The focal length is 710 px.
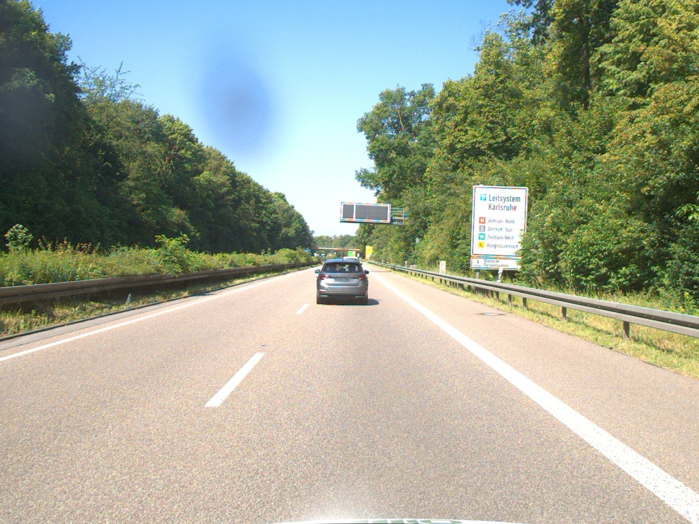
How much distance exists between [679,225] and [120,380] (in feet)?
46.2

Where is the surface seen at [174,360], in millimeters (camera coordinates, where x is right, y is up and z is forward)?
(-2551, -1361, 10359)

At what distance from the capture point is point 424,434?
20.1 ft

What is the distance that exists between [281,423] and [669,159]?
12.3 m

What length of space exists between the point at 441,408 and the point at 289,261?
72492 mm

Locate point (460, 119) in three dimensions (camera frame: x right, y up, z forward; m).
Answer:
(8.85, 10.81, 55.81)

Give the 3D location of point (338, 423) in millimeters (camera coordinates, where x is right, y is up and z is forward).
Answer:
(-96, -1430, 6557)

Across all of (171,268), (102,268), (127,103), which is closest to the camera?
(102,268)

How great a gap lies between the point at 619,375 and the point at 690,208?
927cm

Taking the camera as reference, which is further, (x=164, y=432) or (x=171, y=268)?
(x=171, y=268)

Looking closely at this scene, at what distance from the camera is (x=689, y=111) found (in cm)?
1466

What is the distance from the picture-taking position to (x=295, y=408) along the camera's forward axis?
7105 mm

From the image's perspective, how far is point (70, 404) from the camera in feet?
23.8

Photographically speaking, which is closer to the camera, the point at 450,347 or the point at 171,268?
the point at 450,347

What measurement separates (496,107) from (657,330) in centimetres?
4682

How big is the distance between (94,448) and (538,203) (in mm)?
24259

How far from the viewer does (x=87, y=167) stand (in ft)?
256

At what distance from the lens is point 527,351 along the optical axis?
11.7 metres

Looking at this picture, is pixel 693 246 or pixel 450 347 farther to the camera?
pixel 693 246

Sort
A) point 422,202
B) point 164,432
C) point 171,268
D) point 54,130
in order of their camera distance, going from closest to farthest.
point 164,432, point 171,268, point 54,130, point 422,202

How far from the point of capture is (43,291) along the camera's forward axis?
15420 millimetres

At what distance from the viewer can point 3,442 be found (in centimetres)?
588

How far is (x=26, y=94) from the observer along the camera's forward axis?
47129 millimetres
